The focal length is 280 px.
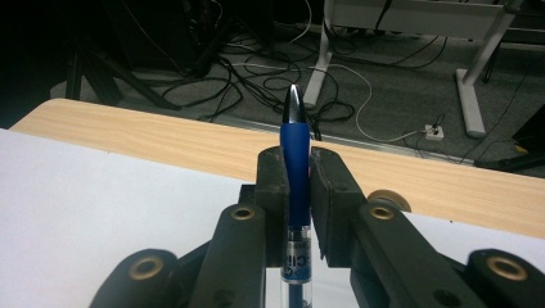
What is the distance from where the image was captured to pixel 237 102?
1.445 meters

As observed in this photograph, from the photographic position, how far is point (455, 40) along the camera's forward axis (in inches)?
70.29

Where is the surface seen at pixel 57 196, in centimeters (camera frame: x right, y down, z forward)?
(-24.4, 5.0, 31.5)

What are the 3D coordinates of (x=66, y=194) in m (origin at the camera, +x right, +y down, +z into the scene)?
(-0.235, 0.047, 0.316)

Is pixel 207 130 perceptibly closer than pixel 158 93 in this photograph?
Yes

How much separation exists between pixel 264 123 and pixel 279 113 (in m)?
0.102

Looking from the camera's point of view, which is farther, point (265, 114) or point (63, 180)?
point (265, 114)

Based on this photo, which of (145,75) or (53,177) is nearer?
(53,177)

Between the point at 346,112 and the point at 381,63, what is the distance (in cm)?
50.8

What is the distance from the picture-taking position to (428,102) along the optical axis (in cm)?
140.6

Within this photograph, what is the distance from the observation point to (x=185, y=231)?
28.1 centimetres

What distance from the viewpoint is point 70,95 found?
122.7 centimetres

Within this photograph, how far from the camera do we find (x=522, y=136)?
1099mm

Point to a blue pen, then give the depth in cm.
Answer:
(294, 167), 9.7 cm

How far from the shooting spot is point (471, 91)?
54.72 inches

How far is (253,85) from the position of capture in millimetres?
1534

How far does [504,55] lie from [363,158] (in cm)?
190.0

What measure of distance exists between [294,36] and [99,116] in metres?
1.668
